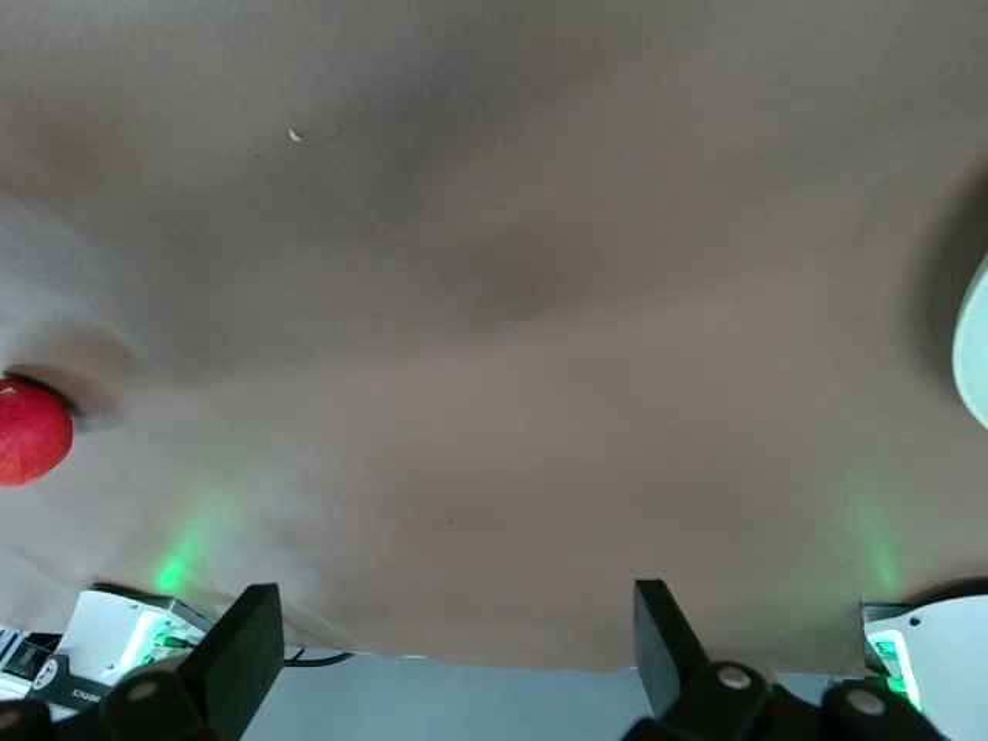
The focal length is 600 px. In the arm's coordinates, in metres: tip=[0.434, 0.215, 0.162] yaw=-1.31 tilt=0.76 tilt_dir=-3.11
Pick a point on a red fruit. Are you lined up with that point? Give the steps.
Red fruit: at (36, 423)
Where the gripper would land if lowered vertically: (544, 240)
Offset right in the image ≈ -0.351 m
Offset up in the image ≈ -0.179 m
Image right, in the arm's axes = (cos(yaw), sin(yaw)) = (cos(-1.31), sin(-1.31)) = (0.258, -0.966)
Image up, in the arm's axes = (-sin(yaw), cos(yaw)) = (0.966, 0.258)
Move = offset right × image right + offset up × image up = -0.351 × (0.258, -0.966) + (-0.179) × (0.966, 0.258) = (-0.263, 0.293) m
Goal = tip + move = (0.434, 0.215) + (-0.263, 0.293) = (0.171, 0.508) m
Length of the move = √((-0.263)² + 0.293²) = 0.394 m
Lined up (within 0.02 m)? 0.394 ≥ 0.02, so no
